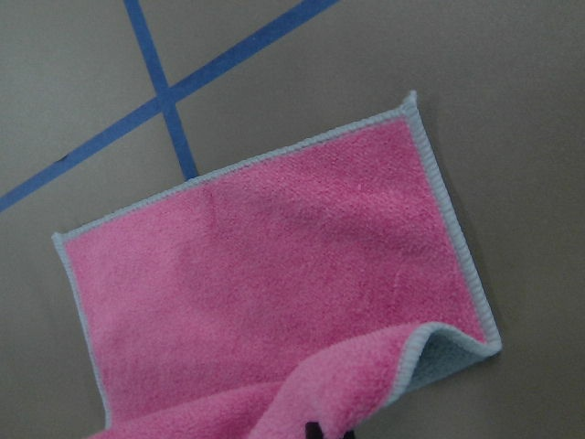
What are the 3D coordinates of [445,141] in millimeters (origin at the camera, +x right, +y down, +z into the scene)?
(67, -34, 186)

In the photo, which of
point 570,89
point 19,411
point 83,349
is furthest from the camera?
point 19,411

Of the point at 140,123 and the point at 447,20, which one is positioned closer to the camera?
the point at 447,20

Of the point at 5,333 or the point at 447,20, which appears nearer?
the point at 447,20

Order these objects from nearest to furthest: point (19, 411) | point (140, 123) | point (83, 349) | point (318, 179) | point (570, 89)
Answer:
point (570, 89), point (318, 179), point (140, 123), point (83, 349), point (19, 411)

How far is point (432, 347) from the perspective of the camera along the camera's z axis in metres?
0.182

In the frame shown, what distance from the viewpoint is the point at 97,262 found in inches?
10.78

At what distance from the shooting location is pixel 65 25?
27.7cm

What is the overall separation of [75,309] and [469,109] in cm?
27.1

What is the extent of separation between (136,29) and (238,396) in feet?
0.709

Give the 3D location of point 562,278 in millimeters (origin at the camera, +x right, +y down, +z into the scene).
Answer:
(110, 25, 171)

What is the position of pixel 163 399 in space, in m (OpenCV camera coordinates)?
(-0.079, 0.110, 0.256)

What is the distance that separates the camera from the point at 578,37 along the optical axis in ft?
0.539

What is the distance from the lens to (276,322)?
0.221 meters

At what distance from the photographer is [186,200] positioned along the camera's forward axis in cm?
24.0

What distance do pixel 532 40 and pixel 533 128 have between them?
36 millimetres

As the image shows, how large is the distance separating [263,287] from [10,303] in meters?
0.220

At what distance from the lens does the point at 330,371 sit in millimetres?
154

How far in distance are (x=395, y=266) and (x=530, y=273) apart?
55mm

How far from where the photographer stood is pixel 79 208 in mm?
281

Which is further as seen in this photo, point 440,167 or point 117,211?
point 117,211

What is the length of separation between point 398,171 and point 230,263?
10.2 centimetres

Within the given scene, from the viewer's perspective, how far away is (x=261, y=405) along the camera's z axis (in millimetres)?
197
